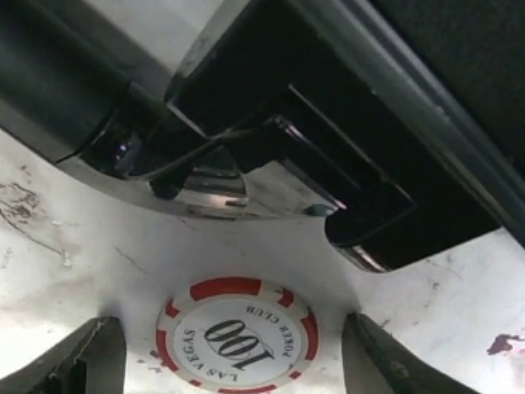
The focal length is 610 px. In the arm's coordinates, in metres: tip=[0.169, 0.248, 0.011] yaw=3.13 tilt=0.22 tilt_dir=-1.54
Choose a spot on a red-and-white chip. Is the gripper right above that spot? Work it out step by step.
Red-and-white chip: at (235, 336)
Where the gripper would land: (235, 327)
Gap right in the image ≈ 0.000 m
Gap up in the image ≈ -0.003 m
Image right, in the arm's axes = (cos(yaw), sin(yaw)) = (cos(3.13), sin(3.13)) = (-1.000, 0.012)
Image up, in the arm's axes = (-sin(yaw), cos(yaw)) = (-0.012, -1.000)
Move = gap right · image right + gap up · image up = 0.000 · (-1.000, 0.012) + (-0.003) · (-0.012, -1.000) = (0.000, 0.003) m
Goal = tip + move = (0.169, 0.248) + (0.000, 0.003) = (0.169, 0.251) m
Distance to move = √(0.000² + 0.003²) = 0.003 m
Lined up (within 0.02 m)? 0.003 < 0.02, so yes
